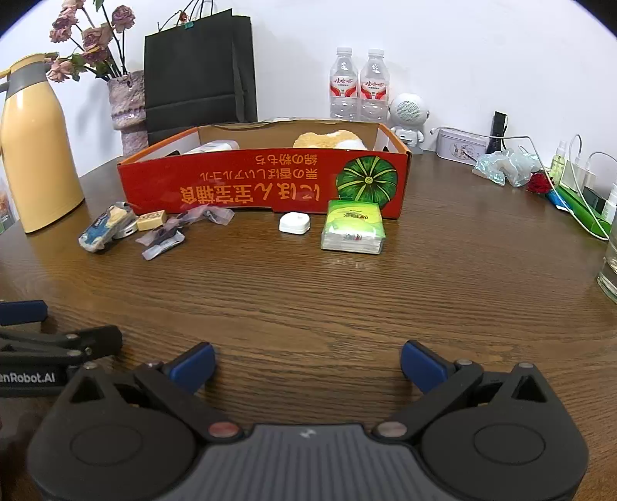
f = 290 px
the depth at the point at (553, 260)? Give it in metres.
0.233
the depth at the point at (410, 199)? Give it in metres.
0.329
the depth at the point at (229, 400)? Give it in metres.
0.133
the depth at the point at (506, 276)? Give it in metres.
0.210
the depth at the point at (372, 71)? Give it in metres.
0.468
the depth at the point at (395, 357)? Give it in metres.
0.155
